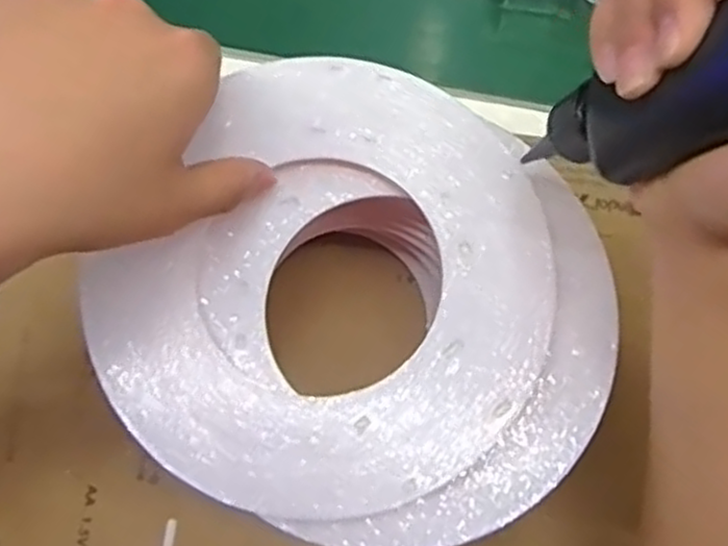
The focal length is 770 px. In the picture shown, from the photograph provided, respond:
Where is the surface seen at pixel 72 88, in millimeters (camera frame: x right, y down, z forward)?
(-88, -56, 232)

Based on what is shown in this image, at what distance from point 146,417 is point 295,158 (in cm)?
12.5

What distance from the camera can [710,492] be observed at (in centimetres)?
29.7

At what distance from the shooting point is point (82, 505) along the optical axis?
406 mm

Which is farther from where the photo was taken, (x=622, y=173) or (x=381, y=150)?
(x=381, y=150)

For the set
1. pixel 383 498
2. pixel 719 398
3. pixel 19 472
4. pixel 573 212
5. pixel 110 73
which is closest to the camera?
pixel 110 73

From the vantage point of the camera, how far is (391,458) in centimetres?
30.5

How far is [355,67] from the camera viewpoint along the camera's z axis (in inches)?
13.48

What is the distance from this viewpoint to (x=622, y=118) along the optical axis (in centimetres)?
24.8

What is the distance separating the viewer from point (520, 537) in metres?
0.398

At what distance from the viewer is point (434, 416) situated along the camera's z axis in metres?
0.310

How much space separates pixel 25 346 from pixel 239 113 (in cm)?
19.4

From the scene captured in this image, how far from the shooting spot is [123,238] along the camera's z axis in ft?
0.866

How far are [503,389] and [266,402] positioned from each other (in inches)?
3.82

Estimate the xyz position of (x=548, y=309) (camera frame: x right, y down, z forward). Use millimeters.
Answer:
(77, 16, 324)

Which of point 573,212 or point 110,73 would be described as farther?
point 573,212

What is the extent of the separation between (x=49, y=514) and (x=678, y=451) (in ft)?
1.026

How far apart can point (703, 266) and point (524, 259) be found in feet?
0.275

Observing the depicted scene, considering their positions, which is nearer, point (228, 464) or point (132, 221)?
point (132, 221)

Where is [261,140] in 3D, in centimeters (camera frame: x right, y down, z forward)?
(-4.4, -5.7, 33.1)

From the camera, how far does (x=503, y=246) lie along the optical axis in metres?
0.329

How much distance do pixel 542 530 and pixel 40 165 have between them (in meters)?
0.301

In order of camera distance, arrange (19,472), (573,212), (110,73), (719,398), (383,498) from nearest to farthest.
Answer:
(110,73) → (719,398) → (383,498) → (573,212) → (19,472)
